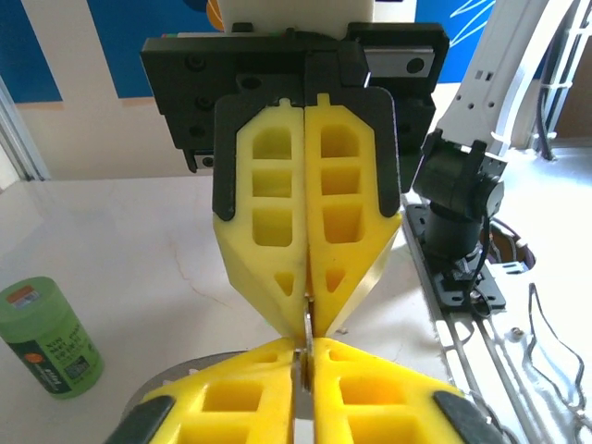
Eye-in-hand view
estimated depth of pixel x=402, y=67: 5.0 inches.
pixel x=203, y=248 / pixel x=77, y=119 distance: 17.5 inches.
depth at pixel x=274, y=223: 3.9 inches.
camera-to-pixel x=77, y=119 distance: 28.1 inches.
